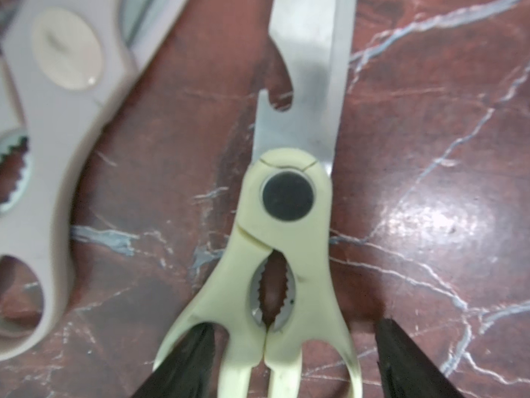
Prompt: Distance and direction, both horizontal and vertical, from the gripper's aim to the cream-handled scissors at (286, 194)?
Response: 0.2 cm to the left and 5.5 cm up to line up with the cream-handled scissors at (286, 194).

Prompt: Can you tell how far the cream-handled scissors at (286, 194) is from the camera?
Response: It's roughly 6.9 cm from the lens.

